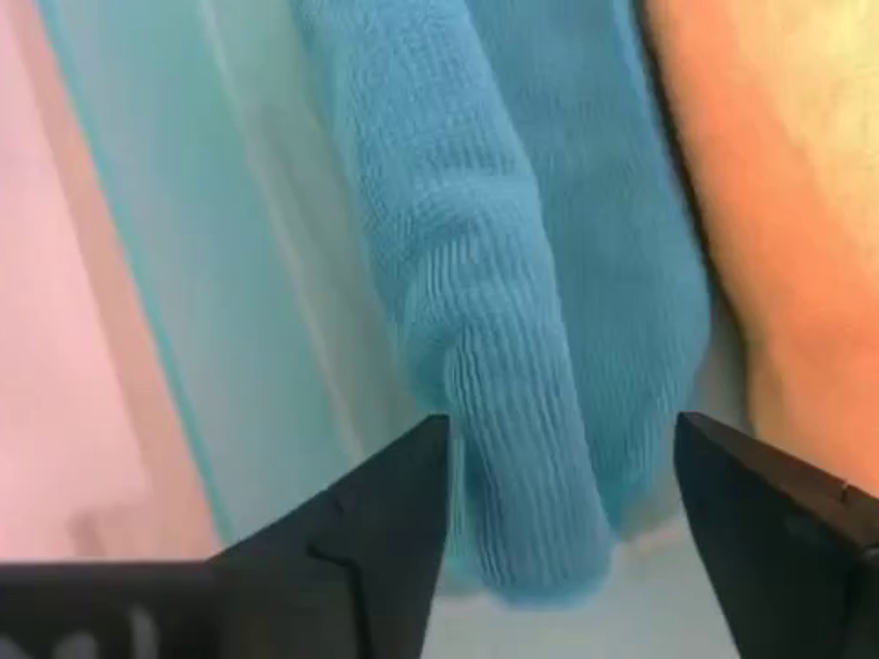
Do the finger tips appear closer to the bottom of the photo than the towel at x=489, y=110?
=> yes
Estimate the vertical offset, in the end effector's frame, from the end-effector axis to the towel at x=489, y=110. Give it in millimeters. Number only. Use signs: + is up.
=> 55
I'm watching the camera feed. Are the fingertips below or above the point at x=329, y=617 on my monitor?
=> above
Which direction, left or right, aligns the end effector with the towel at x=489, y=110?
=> left
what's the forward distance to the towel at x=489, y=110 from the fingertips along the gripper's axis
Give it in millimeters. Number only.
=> 33
